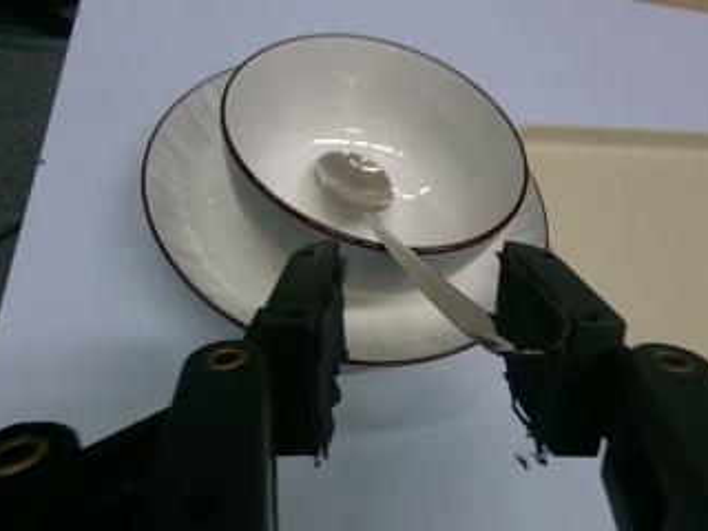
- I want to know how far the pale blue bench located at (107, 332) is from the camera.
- ~18.9 centimeters
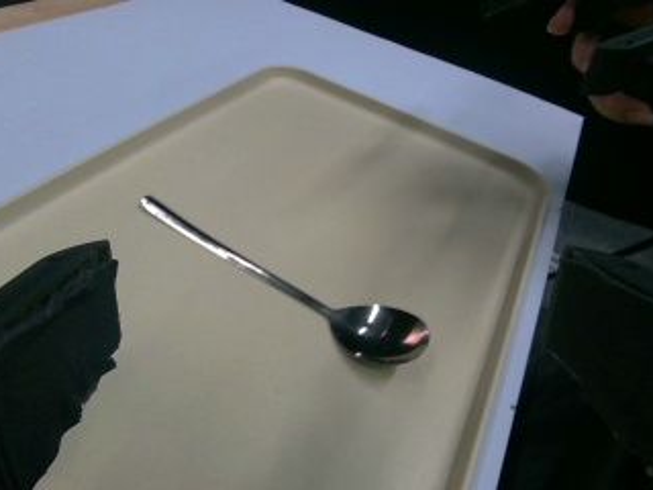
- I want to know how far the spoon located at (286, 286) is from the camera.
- ~24.5 centimeters
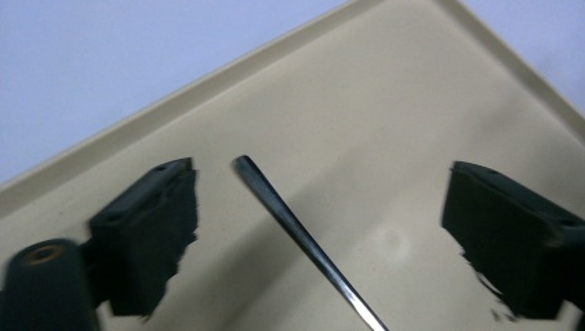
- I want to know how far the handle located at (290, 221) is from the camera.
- ~15.6 centimeters
